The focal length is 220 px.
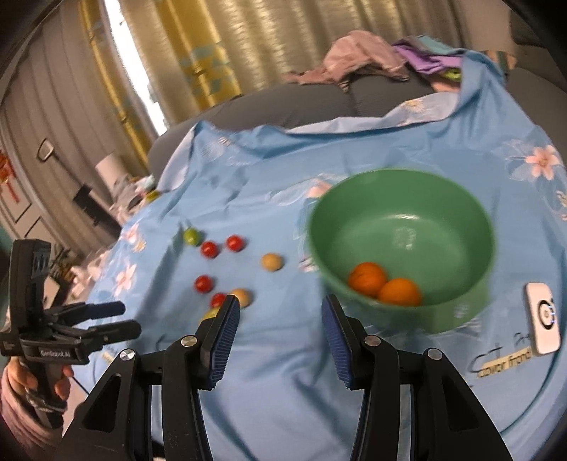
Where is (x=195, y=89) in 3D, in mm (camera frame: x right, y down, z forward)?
(-450, -798, 862)

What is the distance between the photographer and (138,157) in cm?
109.1

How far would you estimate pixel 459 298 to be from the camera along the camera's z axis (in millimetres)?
116

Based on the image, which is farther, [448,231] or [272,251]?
[272,251]

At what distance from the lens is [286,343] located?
196 mm

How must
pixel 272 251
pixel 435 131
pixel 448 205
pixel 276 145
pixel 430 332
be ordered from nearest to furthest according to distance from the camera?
pixel 430 332
pixel 448 205
pixel 272 251
pixel 435 131
pixel 276 145

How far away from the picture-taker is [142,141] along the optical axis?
99.1cm

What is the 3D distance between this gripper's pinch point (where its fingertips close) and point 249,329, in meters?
0.137

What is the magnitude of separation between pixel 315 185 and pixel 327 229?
126 mm

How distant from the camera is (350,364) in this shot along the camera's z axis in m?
0.067

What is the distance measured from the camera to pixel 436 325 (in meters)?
0.118

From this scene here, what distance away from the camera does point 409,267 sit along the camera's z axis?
0.232 meters

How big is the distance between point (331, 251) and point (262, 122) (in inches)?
19.57

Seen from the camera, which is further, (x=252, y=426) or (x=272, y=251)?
(x=272, y=251)

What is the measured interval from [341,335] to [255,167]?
0.570 metres

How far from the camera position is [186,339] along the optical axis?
76mm

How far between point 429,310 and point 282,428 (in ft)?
0.542

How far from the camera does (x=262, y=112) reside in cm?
57.2

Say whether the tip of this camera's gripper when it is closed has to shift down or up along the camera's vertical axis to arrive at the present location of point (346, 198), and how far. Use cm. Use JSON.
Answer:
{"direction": "up", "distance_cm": 9.5}

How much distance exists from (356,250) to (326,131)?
425 millimetres

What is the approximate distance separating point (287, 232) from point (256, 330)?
0.170 meters

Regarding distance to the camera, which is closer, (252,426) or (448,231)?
(252,426)

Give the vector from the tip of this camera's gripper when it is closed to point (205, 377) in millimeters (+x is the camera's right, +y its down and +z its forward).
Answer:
(-28, 10, -67)

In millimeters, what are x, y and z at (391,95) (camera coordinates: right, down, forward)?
(312, -422, 463)

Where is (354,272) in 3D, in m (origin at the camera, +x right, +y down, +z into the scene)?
(0.076, 0.031, 0.222)

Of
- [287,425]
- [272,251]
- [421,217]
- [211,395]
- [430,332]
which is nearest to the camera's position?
[430,332]

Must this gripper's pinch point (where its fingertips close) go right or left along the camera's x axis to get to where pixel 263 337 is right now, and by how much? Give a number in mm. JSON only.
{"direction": "left", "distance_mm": 21}
